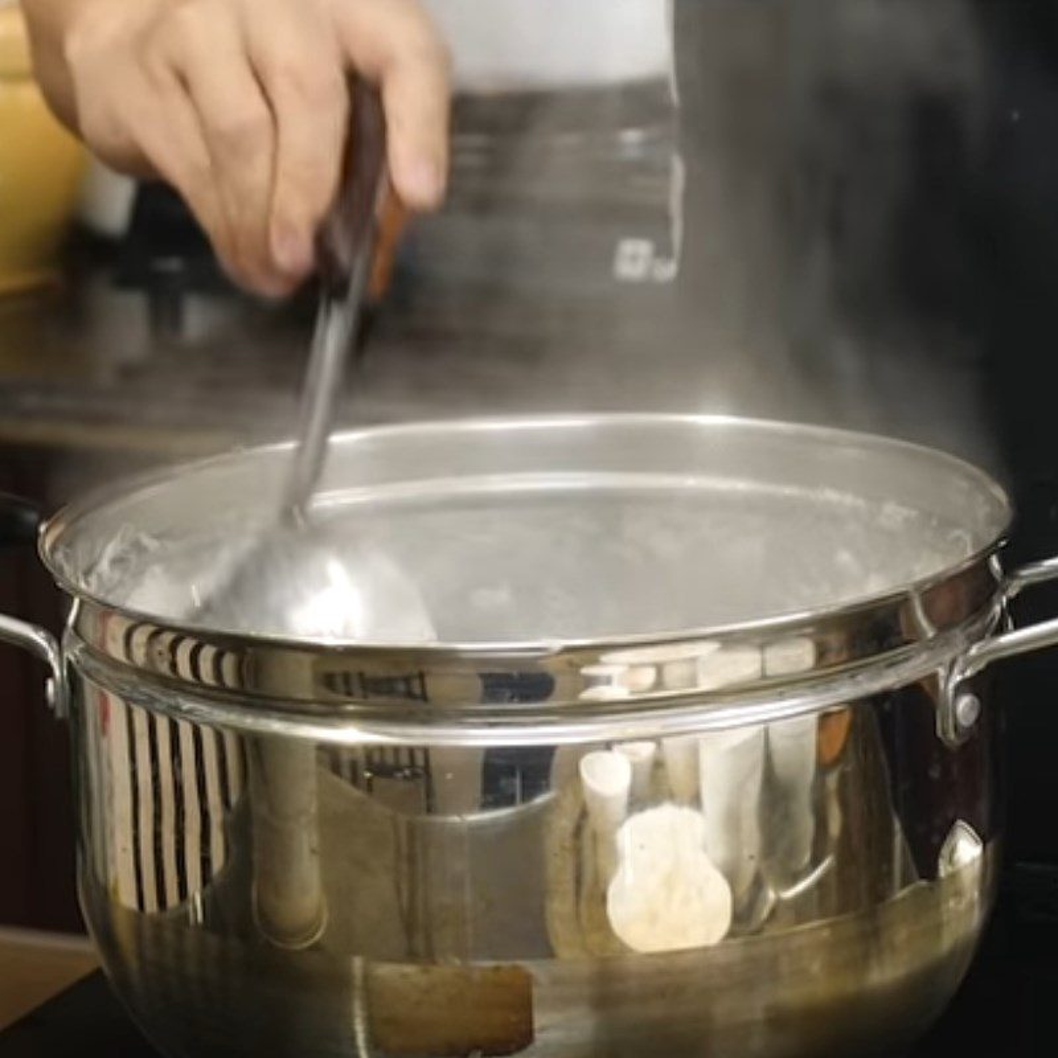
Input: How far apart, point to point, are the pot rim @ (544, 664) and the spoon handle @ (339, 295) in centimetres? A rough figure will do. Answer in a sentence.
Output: I'd say 23 cm.
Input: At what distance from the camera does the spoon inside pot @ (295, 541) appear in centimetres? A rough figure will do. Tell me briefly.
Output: Approximately 102 cm.
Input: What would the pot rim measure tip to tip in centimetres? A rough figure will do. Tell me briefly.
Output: close to 24 cm
